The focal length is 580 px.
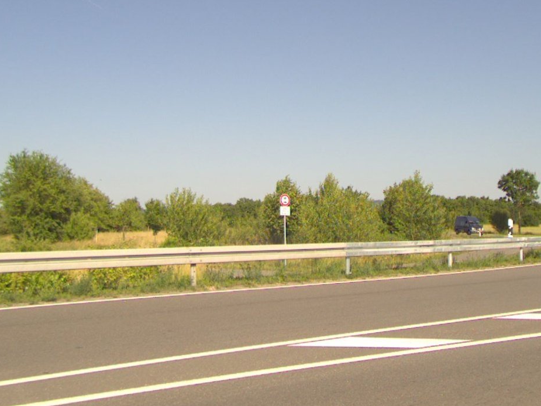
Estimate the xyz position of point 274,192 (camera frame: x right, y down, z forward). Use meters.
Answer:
(0.25, -0.62, 34.61)

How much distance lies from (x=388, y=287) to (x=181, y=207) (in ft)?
107

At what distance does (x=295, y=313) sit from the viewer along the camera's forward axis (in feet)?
26.4

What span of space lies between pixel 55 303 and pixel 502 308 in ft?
21.9

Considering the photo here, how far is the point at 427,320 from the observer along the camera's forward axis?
7637 mm

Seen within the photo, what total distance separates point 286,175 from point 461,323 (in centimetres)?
2749

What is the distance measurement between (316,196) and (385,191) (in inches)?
233

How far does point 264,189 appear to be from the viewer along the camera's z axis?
115ft

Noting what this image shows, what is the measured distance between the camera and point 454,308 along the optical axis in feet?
28.6

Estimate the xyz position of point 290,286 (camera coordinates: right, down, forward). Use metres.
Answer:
(0.36, 1.49, 10.72)

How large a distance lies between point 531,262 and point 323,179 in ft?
97.4

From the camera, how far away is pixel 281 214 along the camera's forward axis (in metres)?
34.4

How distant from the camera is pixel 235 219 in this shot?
42779 mm

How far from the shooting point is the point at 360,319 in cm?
769

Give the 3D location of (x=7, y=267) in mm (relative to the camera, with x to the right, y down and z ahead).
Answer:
(-4147, 977, 9106)

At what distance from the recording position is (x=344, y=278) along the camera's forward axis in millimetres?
12172

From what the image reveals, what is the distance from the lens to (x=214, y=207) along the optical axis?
40.8m

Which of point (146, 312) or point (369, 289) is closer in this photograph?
point (146, 312)

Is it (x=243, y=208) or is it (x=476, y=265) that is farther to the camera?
(x=243, y=208)

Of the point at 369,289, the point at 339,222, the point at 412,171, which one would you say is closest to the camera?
the point at 369,289

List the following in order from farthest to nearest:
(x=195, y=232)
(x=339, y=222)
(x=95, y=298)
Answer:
1. (x=195, y=232)
2. (x=339, y=222)
3. (x=95, y=298)

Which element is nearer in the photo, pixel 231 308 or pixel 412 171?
pixel 231 308

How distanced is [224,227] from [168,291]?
30.5 meters
